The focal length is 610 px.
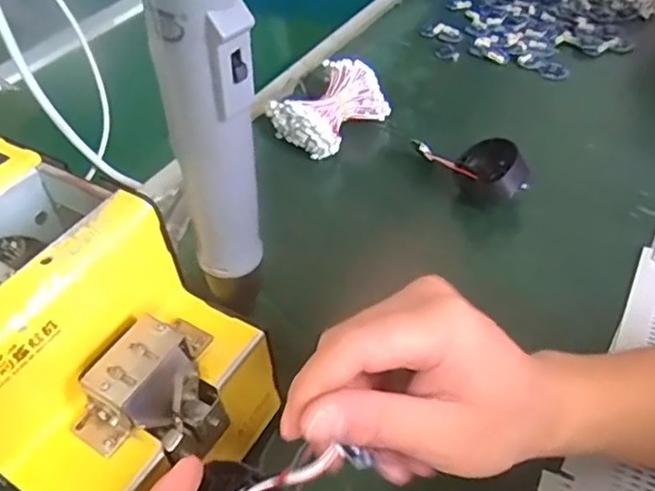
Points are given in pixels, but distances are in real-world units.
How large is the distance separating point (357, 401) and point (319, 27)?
0.98m

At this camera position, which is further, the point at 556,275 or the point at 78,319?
the point at 556,275

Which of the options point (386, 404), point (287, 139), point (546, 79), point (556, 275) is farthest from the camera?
point (546, 79)

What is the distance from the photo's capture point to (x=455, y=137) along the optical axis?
60.0 centimetres

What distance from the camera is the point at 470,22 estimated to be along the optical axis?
2.388ft

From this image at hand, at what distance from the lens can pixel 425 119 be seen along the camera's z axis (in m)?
0.61

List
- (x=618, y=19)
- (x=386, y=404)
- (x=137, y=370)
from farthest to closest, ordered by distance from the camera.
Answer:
(x=618, y=19) > (x=137, y=370) > (x=386, y=404)

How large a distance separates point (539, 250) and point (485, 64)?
0.851 ft

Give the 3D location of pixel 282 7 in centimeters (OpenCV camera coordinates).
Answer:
(-8.2, -42.8, 109.3)

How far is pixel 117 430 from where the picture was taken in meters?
0.28

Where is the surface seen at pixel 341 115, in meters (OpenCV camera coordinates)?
(0.012, -0.118, 0.554)

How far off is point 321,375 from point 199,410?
0.312 ft

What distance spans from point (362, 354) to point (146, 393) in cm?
11.0

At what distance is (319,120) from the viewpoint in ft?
1.73

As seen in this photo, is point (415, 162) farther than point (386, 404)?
Yes

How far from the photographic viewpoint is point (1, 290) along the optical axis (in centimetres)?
26.1

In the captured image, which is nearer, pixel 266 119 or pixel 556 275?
pixel 556 275

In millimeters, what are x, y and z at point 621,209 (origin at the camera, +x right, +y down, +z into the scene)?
(233, -29, 489)

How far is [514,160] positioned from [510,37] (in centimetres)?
27.5

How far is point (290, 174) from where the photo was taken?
0.56 m

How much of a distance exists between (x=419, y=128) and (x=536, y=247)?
0.572ft

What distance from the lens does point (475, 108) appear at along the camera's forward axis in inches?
24.27

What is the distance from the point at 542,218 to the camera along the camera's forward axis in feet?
1.65
